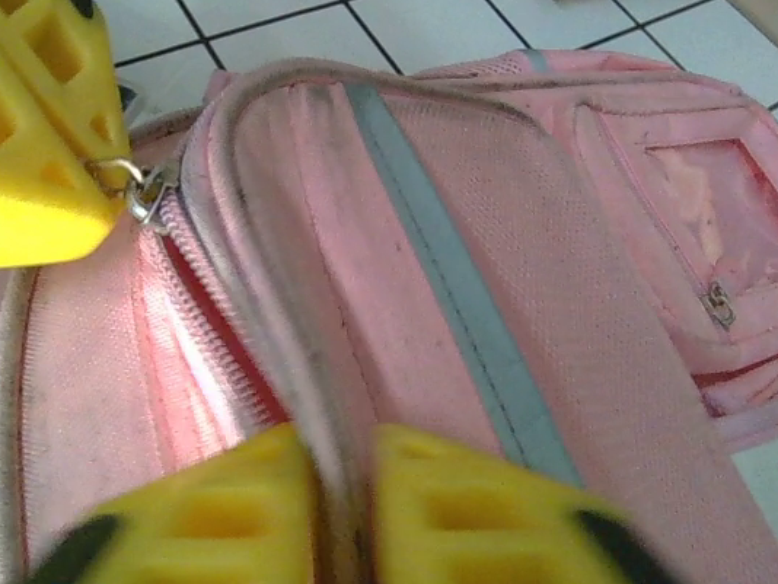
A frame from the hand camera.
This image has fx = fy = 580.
> From the middle of the image, which direction, right or left, should a sideways sweep go so that it meets the metal zip puller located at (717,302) on its way to the border?
Right
> Would a gripper nudging the metal zip puller straight to the image's vertical midline push it left or right?
Left
